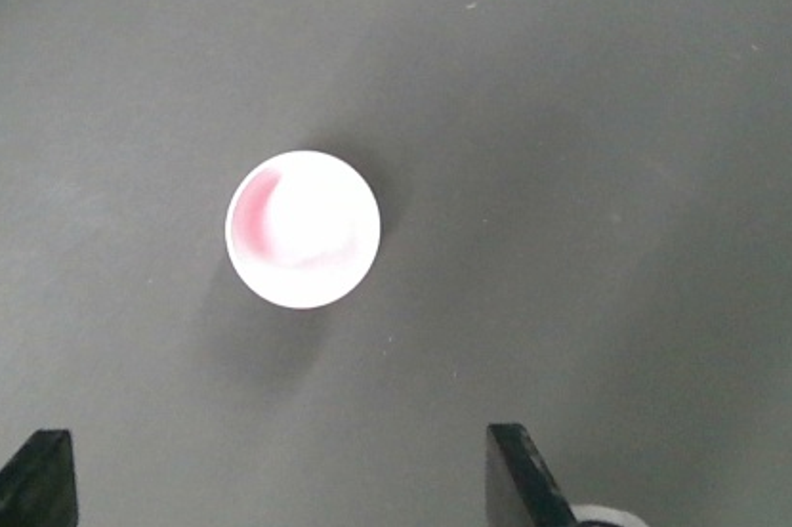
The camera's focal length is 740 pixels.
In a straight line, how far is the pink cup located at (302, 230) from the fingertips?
24.0 centimetres
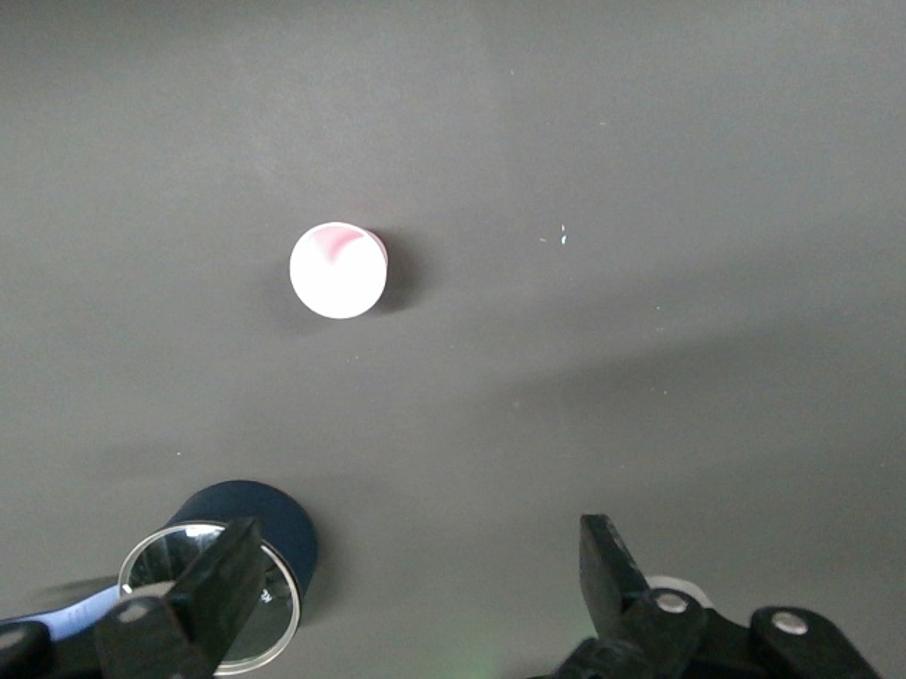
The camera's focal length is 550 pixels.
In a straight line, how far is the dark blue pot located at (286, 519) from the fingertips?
43.5 centimetres
